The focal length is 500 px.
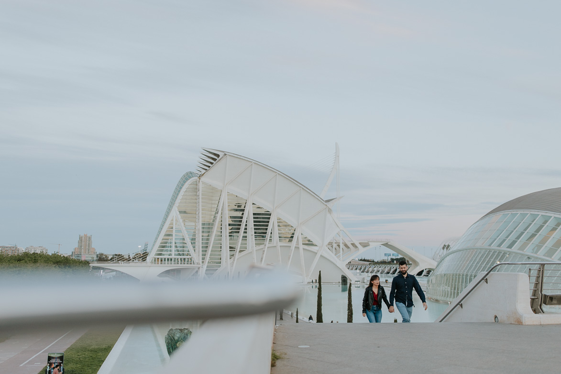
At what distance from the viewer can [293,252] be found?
6091 centimetres

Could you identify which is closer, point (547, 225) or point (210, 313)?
point (210, 313)

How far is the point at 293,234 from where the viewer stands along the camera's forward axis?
60.6 meters

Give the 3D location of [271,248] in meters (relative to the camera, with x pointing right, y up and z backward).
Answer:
(-1.06, -7.61, -61.28)

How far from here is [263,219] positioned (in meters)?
60.2

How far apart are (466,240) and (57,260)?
30509 millimetres

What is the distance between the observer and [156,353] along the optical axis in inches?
46.3

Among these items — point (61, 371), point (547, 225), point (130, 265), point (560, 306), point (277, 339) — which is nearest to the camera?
point (61, 371)

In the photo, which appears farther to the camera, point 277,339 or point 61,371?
point 277,339

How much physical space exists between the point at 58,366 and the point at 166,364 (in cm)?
206

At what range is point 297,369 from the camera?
5449 millimetres

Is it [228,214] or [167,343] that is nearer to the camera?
[167,343]

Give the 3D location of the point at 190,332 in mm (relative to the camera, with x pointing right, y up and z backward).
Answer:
(-215, -346, -1186)

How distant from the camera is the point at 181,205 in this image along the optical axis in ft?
207

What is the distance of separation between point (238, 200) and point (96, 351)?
59.1 m

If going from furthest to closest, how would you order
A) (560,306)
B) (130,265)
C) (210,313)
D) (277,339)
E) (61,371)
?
(130,265) → (560,306) → (277,339) → (61,371) → (210,313)

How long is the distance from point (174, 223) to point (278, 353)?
57.6m

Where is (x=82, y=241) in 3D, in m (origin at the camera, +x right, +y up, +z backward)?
(-2.29, -0.63, -5.75)

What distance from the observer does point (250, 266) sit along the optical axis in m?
1.76

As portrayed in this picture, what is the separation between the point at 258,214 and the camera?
60.1 metres

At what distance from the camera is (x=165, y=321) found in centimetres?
98

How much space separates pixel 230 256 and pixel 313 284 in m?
15.8

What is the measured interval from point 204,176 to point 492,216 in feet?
117
